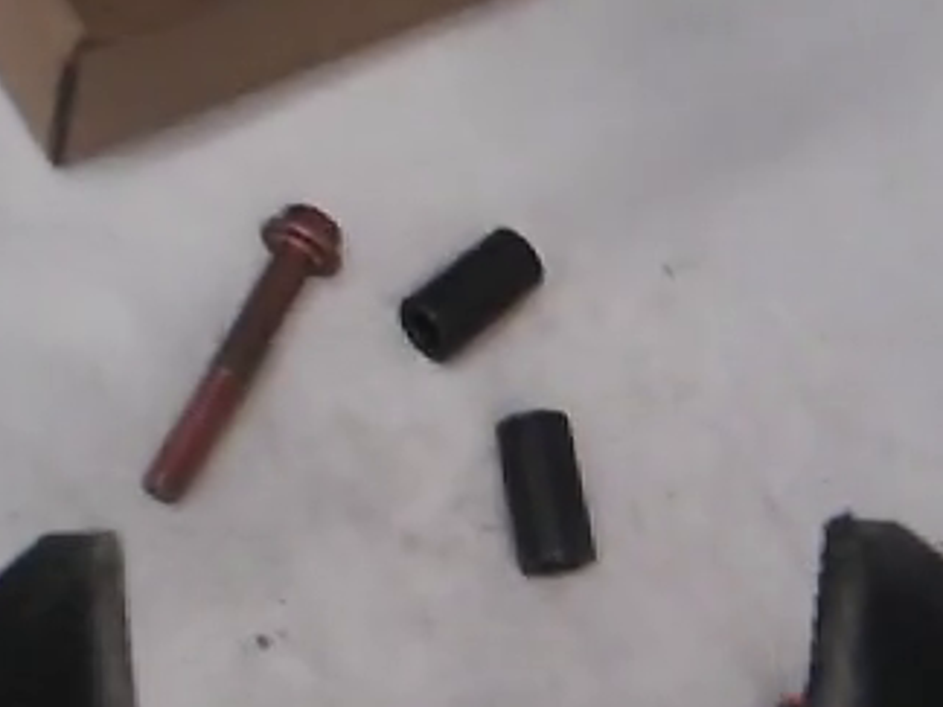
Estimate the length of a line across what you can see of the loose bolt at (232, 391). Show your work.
Physical span ≈ 7.0 cm
Edge pixels: (182, 498), (317, 212)
Apparent span = √((317 - 182)² + (498 - 212)²) = 316 px
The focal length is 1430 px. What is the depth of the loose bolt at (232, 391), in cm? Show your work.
Distance = focal length · physical span / apparent span = 1430 · 7.0 / 316 = 31.7 cm
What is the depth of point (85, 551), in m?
0.111
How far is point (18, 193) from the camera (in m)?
0.318
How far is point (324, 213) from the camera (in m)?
0.339
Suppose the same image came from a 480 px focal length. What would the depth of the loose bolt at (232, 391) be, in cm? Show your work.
Distance = focal length · physical span / apparent span = 480 · 7.0 / 316 = 10.6 cm
